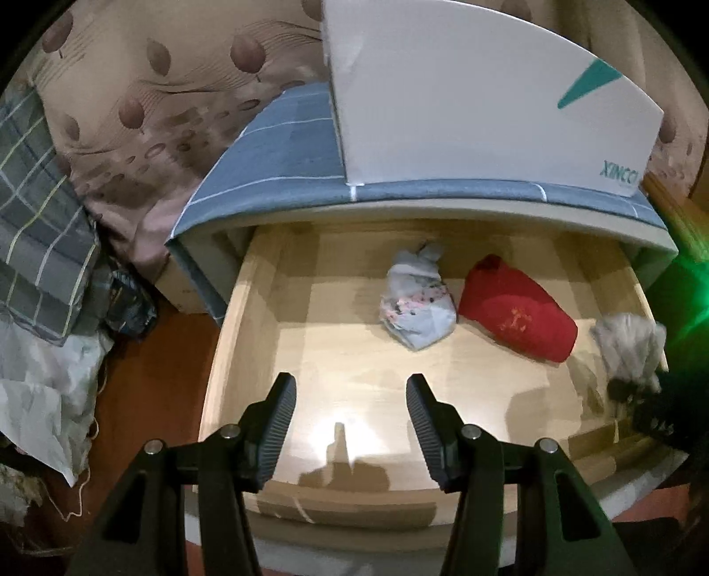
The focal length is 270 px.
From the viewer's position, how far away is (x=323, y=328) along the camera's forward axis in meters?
0.274

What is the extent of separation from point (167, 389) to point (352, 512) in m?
0.709

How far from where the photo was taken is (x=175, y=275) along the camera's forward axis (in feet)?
1.800

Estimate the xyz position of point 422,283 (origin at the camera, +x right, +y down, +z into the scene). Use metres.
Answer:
(0.065, -0.020, 0.242)

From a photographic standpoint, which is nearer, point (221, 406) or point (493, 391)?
point (221, 406)

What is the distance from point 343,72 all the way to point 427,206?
92mm

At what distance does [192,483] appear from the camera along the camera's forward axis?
6.3 centimetres

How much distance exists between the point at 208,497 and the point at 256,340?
18.4 centimetres

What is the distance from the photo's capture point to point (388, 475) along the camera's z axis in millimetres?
197

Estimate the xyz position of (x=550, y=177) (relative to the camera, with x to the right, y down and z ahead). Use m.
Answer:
(0.149, -0.096, 0.147)

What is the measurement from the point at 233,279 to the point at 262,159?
0.370 ft

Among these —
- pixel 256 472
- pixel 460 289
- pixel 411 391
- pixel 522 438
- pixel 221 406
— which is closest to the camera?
pixel 256 472

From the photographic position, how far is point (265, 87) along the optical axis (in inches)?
14.51

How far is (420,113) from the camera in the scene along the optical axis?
0.403 ft

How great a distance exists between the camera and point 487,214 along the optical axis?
148 mm

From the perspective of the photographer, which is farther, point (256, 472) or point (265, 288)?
point (265, 288)

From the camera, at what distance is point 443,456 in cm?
6.8

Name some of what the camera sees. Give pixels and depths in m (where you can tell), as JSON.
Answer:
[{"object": "plaid pillow", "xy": [40, 231]}, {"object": "rolled red underwear", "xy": [518, 310], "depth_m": 0.218}, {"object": "rolled white patterned underwear", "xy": [416, 305], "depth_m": 0.234}, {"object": "light wooden drawer", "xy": [248, 319], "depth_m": 0.213}, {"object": "white box", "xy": [465, 97], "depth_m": 0.114}]
